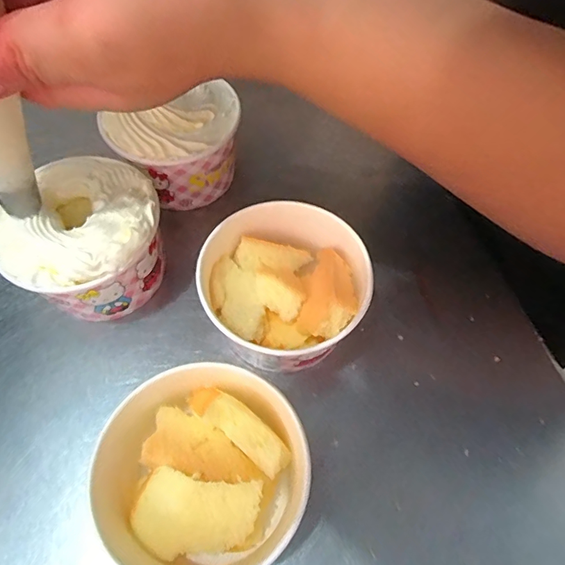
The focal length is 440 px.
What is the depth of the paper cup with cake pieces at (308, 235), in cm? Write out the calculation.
Endpoints: (196, 285), (374, 285)
True size ≈ 9.4 cm
Apparent size = 374 − 196 = 178 px
Distance from the camera = focal length × true size / apparent size = 440 × 9.4 / 178 = 23.2 cm
